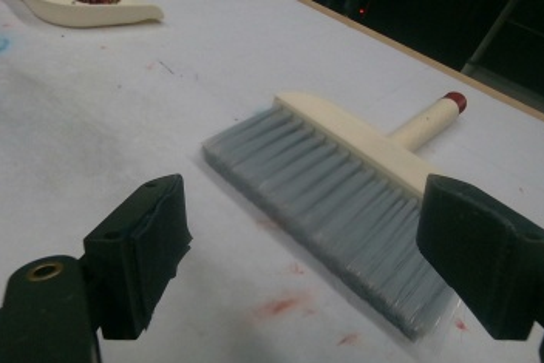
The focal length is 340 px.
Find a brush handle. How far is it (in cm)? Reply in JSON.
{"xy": [435, 119], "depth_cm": 25.9}
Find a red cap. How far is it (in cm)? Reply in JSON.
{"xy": [458, 96], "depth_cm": 29.8}
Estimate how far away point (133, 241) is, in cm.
6.9
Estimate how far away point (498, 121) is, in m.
0.34
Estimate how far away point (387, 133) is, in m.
0.27
